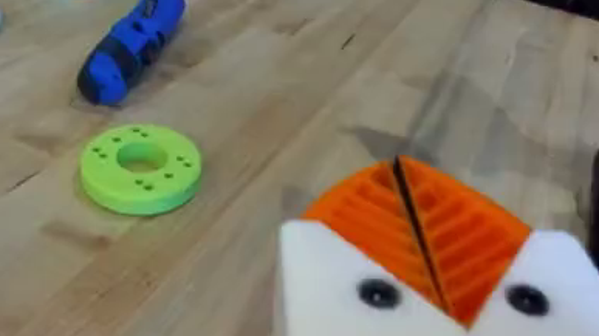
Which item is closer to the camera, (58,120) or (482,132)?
(58,120)

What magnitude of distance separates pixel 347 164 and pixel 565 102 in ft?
0.984

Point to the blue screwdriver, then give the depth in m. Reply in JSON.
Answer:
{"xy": [133, 41], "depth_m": 0.511}

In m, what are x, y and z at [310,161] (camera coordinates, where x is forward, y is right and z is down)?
(0.473, 0.009, -0.005)

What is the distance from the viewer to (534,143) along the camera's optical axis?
559 mm

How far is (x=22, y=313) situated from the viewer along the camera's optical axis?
0.313 meters

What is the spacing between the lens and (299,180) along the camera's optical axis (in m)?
0.452

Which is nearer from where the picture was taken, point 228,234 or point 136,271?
point 136,271

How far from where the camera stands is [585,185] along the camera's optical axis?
20.33 inches

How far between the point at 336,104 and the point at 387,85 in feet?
0.257

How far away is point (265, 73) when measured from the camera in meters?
0.579

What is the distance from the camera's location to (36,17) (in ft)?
1.936

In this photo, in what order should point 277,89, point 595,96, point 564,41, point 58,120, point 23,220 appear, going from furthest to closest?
point 564,41 > point 595,96 > point 277,89 > point 58,120 > point 23,220

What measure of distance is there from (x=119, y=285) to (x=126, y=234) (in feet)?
0.141

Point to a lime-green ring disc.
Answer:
(141, 168)

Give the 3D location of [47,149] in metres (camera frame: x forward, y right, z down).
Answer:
(0.426, -0.197, -0.014)

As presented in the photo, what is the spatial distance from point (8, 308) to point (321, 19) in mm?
516

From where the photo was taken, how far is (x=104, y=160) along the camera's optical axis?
1.310ft

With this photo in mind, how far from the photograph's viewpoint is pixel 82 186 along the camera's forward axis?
1.315ft
